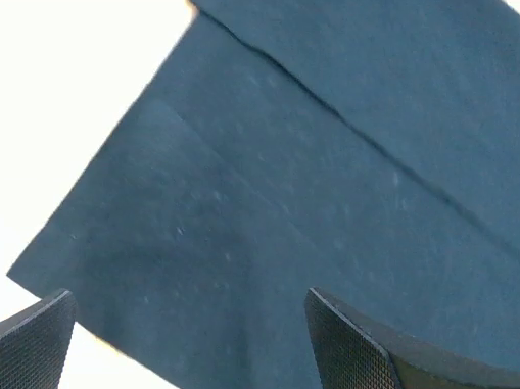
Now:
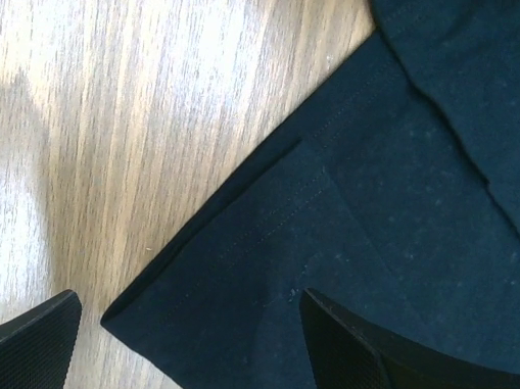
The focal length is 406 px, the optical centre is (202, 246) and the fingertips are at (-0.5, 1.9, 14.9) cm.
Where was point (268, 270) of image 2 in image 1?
[150, 212]
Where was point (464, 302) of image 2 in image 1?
[358, 228]
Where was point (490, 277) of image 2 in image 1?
[378, 200]
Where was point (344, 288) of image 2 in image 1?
[230, 223]
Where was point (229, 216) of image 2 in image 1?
[102, 165]
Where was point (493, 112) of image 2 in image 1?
[328, 55]
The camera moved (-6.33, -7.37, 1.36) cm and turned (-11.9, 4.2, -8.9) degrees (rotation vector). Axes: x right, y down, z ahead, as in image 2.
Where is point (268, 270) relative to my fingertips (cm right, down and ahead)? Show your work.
In image 1: (150, 212)
Lens distortion: small
With the camera's turn undone = (150, 212) rotated by (11.9, -4.2, 8.9) degrees = (130, 113)
Disparity in y = 113 - 270 = -157 px
Pixels from centre = 113 - 246 = -133 px
Depth = (focal length * move down - pixels from centre * move ahead) / disparity = (406 * (-7.37) - (-133) * 1.36) / (-157) = (-2992.22 - (-180.88)) / (-157) = -2811.34 / (-157) = 17.9 cm
Right of the camera = (x - centre x) * depth / focal length = (268 - 202) * 17.9 / 406 = 2.9 cm
Down from the camera = (y - centre y) * depth / focal length = (270 - 246) * 17.9 / 406 = 1.1 cm
Offset = (right, down, depth) - fingertips = (2.9, 1.1, 17.9) - (-0.5, 1.9, 14.9) = (3.4, -0.8, 3.0) cm
Between the fingers? no
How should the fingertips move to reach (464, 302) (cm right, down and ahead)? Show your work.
In image 1: (358, 228)
Lens distortion: small
With the camera's turn undone = (358, 228) rotated by (11.9, -4.2, 8.9) degrees = (336, 166)
Disparity in y = 166 - 302 = -136 px
Pixels from centre = 166 - 246 = -80 px
Depth = (focal length * move down - pixels from centre * move ahead) / disparity = (406 * (-7.37) - (-80) * 1.36) / (-136) = (-2992.22 - (-108.8)) / (-136) = -2883.42 / (-136) = 21.2 cm
Right of the camera ≈ 13.9 cm
Down from the camera ≈ 3.0 cm
Offset = (right, down, depth) - fingertips = (13.9, 3.0, 21.2) - (-0.5, 1.9, 14.9) = (14.4, 1.1, 6.3) cm
Between the fingers? no
